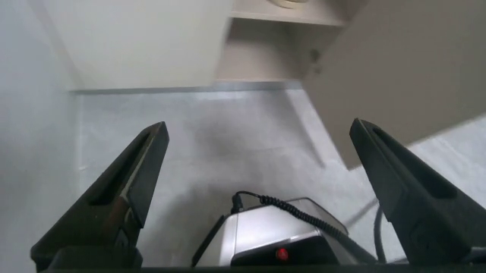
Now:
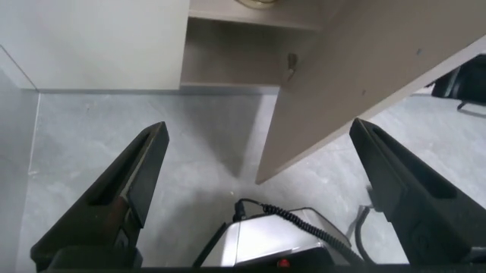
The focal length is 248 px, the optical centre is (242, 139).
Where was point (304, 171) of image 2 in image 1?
[326, 160]
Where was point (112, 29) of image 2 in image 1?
[162, 32]
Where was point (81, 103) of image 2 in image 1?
[119, 102]
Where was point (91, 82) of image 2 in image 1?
[132, 81]
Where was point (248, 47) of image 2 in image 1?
[271, 43]
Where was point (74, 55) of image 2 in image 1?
[123, 57]
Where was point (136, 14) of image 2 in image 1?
[186, 17]
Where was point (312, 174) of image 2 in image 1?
[334, 162]
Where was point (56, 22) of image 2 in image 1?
[115, 28]
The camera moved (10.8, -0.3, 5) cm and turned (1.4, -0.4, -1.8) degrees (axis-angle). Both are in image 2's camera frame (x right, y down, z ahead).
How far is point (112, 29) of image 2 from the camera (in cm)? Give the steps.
Same point in image 1: (162, 32)
Lens distortion: small
With the camera's turn undone = (162, 32) rotated by (-1.4, 0.4, 1.8) degrees = (168, 37)
Shift in x = 168 − 112 = 56 px
Pixels from centre = 168 − 242 = -74 px
Depth = (focal length × move right − pixels from centre × move ahead) / shift = (248 × 10.8 − (-74) × 5) / 56 = (2678.4 − (-370)) / 56 = 3048.4 / 56 = 54.4 cm
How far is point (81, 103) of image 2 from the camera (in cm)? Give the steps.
Same point in image 1: (119, 102)
Lens distortion: small
With the camera's turn undone = (119, 102) rotated by (-1.4, 0.4, 1.8) degrees = (123, 105)
Shift in x = 123 − 81 = 42 px
Pixels from centre = 123 − 242 = -119 px
Depth = (focal length × move right − pixels from centre × move ahead) / shift = (248 × 10.8 − (-119) × 5) / 42 = (2678.4 − (-595)) / 42 = 3273.4 / 42 = 77.9 cm
